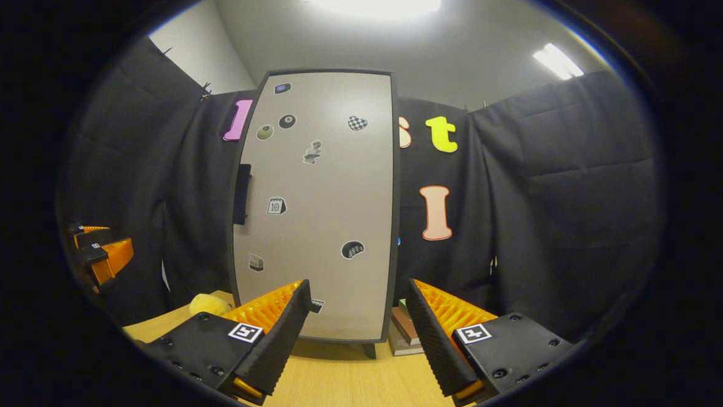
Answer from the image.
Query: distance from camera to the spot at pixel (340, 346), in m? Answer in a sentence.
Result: Looking through the camera, the spot at pixel (340, 346) is about 0.518 meters away.
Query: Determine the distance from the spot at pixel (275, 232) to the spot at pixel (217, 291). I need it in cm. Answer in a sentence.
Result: distance from the spot at pixel (275, 232) to the spot at pixel (217, 291) is roughly 83.8 centimeters
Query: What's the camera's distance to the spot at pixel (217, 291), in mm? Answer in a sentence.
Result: Measured from the camera, the spot at pixel (217, 291) is 759 millimeters away.
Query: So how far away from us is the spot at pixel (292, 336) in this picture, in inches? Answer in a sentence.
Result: The z-distance from the camera to the spot at pixel (292, 336) is 3.5 inches.
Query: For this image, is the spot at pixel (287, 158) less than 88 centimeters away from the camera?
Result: Yes
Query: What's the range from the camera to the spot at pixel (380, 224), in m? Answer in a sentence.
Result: From the viewpoint of this photo, the spot at pixel (380, 224) is 0.406 meters away.
